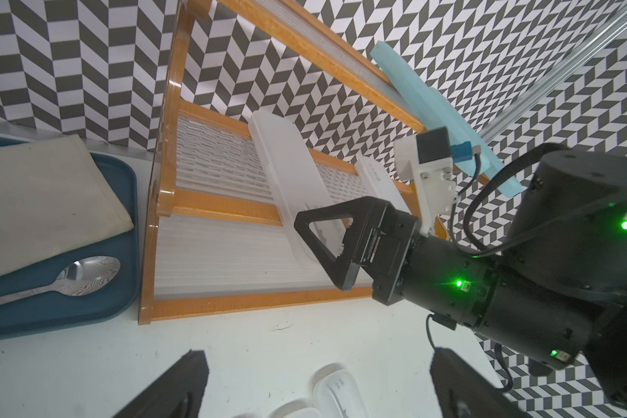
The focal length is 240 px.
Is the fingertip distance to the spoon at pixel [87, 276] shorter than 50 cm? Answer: yes
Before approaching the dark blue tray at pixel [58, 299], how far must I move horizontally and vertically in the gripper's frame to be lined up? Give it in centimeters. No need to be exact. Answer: left by 25 cm, down by 9 cm
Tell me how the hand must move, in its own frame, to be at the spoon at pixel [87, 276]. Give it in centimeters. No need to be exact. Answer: left by 23 cm, down by 8 cm, forward by 14 cm
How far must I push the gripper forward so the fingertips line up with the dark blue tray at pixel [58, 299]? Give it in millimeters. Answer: 118 mm
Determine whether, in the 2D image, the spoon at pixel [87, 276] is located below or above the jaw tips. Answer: above
